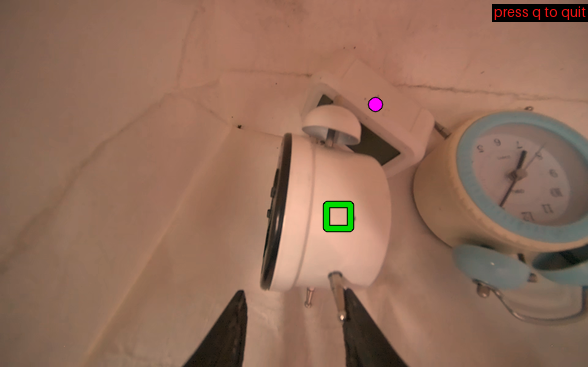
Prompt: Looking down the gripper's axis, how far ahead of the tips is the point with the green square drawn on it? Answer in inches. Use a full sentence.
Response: Depth-wise, along the approach, the point with the green square drawn on it lies in front of the fingers by 0.4 in.

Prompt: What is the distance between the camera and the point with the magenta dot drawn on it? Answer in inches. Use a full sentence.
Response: The camera is separated from the point with the magenta dot drawn on it by 4.6 in.

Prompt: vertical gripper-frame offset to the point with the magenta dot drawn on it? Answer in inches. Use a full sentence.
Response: To line the gripper up with the point with the magenta dot drawn on it in its own frame, it must move 2.9 in up.

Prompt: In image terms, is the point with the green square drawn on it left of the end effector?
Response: No.

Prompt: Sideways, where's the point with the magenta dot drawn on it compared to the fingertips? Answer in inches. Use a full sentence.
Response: Measured sideways from the fingers, the position of the point with the magenta dot drawn on it is 1.8 in right.

